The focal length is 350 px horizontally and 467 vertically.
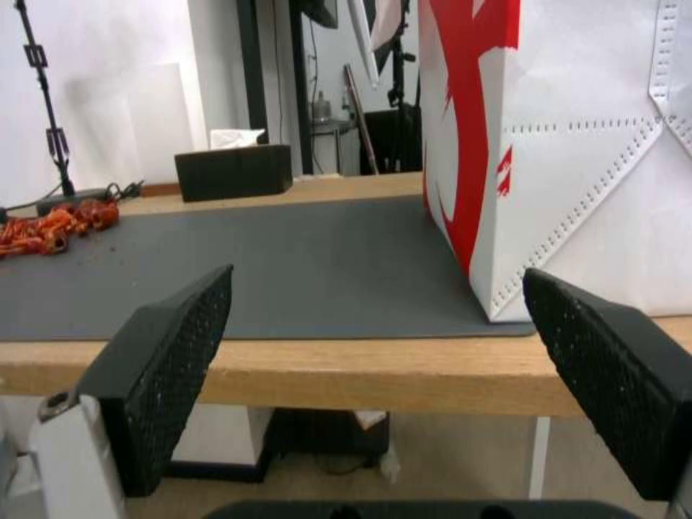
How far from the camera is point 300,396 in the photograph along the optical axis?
223mm

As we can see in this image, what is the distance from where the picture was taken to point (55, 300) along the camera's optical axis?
13.74 inches

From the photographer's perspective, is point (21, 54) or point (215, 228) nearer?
point (215, 228)

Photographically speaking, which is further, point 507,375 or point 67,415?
point 507,375

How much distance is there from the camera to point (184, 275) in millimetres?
372

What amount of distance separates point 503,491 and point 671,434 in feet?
3.876

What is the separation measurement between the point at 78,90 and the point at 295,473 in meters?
1.048

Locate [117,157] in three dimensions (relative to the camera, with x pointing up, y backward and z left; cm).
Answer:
(21.9, -93.6, 61.9)

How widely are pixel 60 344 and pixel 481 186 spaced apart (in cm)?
33.4

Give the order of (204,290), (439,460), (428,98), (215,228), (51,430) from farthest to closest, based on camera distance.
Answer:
(439,460), (215,228), (428,98), (204,290), (51,430)

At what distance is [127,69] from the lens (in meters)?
0.874

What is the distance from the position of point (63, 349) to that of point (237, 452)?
0.982m

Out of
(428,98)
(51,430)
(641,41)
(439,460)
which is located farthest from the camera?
(439,460)

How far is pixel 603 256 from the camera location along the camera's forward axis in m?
0.219

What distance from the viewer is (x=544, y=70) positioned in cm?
19.7

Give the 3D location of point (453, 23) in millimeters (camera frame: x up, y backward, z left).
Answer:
(135, -258, -79)

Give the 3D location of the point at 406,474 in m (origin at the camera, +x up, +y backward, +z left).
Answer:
(-0.505, -1.130, -0.192)

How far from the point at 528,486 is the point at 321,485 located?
23.64 inches

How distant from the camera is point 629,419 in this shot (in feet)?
0.246

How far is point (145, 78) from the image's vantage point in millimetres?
851

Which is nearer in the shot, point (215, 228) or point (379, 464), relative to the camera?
point (215, 228)

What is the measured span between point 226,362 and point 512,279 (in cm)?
19.1

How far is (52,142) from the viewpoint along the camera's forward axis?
79.2cm
